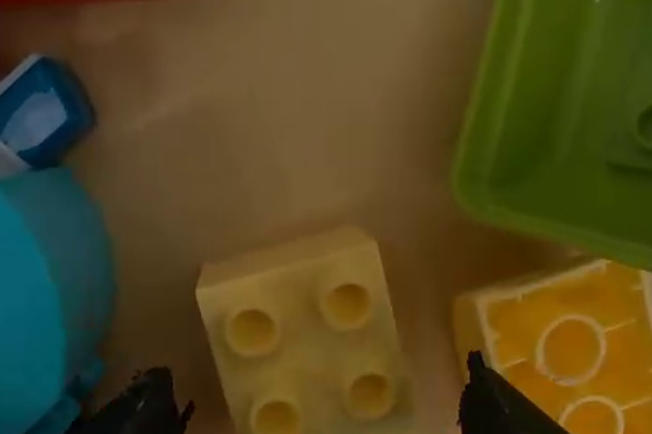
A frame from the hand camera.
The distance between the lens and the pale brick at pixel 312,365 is 9.9 centimeters.
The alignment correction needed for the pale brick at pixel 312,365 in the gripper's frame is 0.1 centimeters to the left and 0.2 centimeters up.
